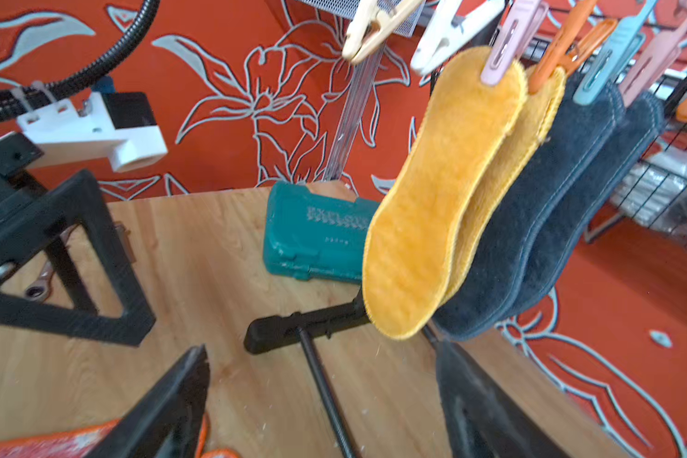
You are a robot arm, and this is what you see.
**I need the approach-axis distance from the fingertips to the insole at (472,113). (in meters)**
0.151 m

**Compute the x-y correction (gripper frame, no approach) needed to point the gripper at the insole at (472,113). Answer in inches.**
4.0 in right, 1.3 in up

